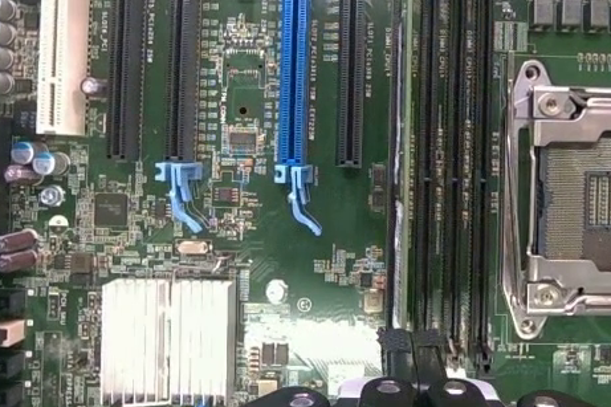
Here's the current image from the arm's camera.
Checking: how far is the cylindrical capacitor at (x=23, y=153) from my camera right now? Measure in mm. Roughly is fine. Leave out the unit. 184
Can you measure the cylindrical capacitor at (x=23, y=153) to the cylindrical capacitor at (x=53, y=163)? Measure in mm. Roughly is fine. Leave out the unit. 12
